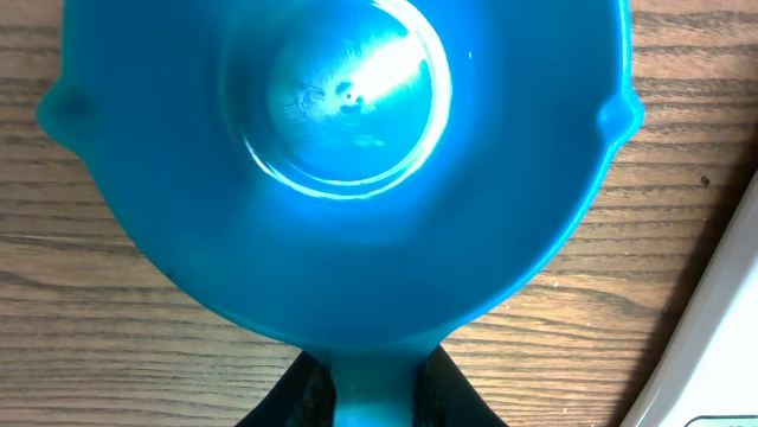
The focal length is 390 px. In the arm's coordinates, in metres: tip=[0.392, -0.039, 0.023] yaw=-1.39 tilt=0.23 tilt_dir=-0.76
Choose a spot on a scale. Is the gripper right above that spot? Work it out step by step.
Scale: pixel (701, 389)
Spot straight below the gripper: (376, 350)
Gap right in the image ≈ 0.124 m
Gap up in the image ≈ -0.043 m
Image right, in the arm's axes = (cos(yaw), sin(yaw)) = (cos(-1.39), sin(-1.39)) = (0.180, -0.984)
Image up, in the arm's axes = (-sin(yaw), cos(yaw)) = (0.984, 0.180)
Move = gap right * image right + gap up * image up = 0.124 * (0.180, -0.984) + (-0.043) * (0.984, 0.180) = (-0.020, -0.130) m
Goal = tip + move = (0.392, -0.039) + (-0.020, -0.130) = (0.372, -0.169) m
Length of the move = sqrt((-0.020)^2 + (-0.130)^2) = 0.132 m
Lined up (within 0.02 m)? 0.132 >= 0.02, so no
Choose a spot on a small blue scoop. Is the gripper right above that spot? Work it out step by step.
Small blue scoop: pixel (346, 152)
Spot straight below the gripper: (376, 350)
Gap right in the image ≈ -0.003 m
Gap up in the image ≈ 0.044 m
Image right, in the arm's axes = (cos(yaw), sin(yaw)) = (cos(-1.39), sin(-1.39)) = (0.180, -0.984)
Image up, in the arm's axes = (-sin(yaw), cos(yaw)) = (0.984, 0.180)
Move = gap right * image right + gap up * image up = -0.003 * (0.180, -0.984) + 0.044 * (0.984, 0.180) = (0.043, 0.011) m
Goal = tip + move = (0.392, -0.039) + (0.043, 0.011) = (0.435, -0.028) m
Length of the move = sqrt(0.043^2 + 0.011^2) = 0.044 m
Lined up (within 0.02 m)? 0.044 >= 0.02, so no
